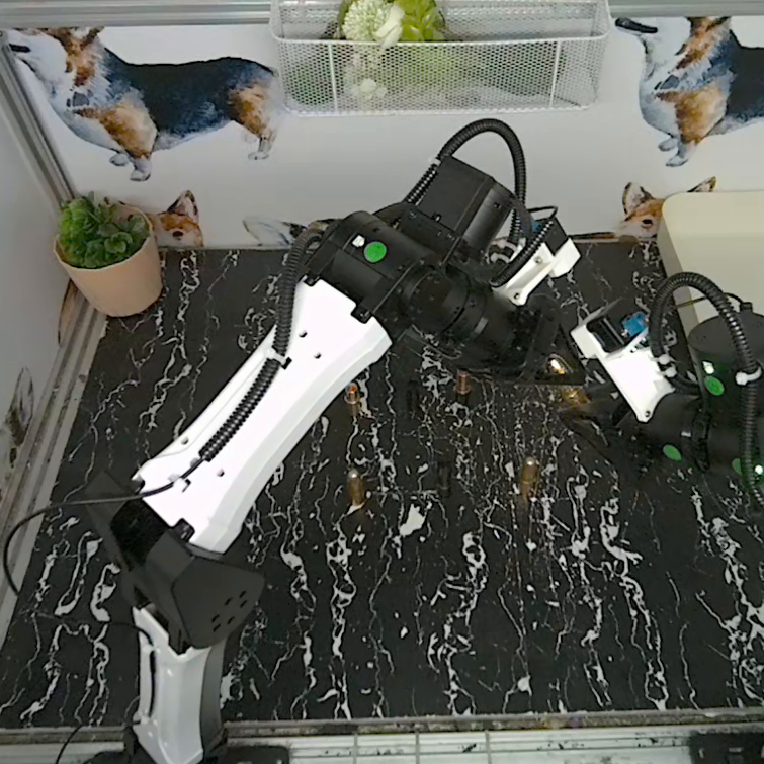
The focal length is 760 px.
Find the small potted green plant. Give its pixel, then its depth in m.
(109, 250), 1.052 m
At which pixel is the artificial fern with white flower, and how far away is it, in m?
(399, 3), 0.831 m
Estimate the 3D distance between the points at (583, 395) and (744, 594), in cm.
39.1
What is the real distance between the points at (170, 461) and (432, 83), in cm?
58.6
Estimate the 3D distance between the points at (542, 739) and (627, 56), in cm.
82.7
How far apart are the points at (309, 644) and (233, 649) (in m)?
0.09
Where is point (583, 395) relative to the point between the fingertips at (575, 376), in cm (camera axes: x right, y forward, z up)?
0.8, 0.3, -1.7
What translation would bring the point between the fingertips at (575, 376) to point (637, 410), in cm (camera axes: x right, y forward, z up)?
3.3, -7.9, -2.0
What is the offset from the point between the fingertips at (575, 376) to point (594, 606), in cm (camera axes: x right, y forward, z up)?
6.0, 19.0, -28.0
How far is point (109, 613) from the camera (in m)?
0.87
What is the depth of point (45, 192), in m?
1.13
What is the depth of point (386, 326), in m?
0.51
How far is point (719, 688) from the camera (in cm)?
81.7
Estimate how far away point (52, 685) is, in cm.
81.9
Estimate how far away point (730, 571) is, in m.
0.90
